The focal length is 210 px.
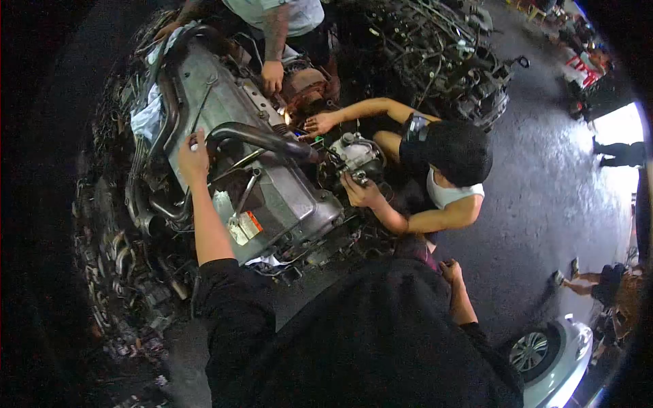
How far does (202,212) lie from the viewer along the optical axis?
387 mm

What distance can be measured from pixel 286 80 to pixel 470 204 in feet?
2.85

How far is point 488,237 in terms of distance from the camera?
4.102 ft

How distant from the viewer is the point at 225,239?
40.4 cm

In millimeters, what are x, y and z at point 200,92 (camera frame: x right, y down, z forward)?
(-408, -371, 459)

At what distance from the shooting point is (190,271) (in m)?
0.92

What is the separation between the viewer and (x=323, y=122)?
2.446 feet

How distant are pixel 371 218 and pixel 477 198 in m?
0.47

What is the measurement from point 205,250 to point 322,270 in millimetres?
740

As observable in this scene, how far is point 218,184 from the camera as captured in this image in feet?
1.65

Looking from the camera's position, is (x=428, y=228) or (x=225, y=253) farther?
(x=428, y=228)

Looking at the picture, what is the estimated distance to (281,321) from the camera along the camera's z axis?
118.9 cm

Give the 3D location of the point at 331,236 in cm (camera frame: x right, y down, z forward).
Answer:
(-0.9, 10.3, 97.2)

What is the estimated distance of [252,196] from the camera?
1.608 ft

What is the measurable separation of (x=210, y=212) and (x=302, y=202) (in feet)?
0.74

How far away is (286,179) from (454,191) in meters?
0.56

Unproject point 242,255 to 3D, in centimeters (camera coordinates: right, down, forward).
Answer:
(-25.4, 11.3, 53.5)

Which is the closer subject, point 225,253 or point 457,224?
point 225,253

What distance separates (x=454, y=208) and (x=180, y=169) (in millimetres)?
889

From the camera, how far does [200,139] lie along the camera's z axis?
396mm
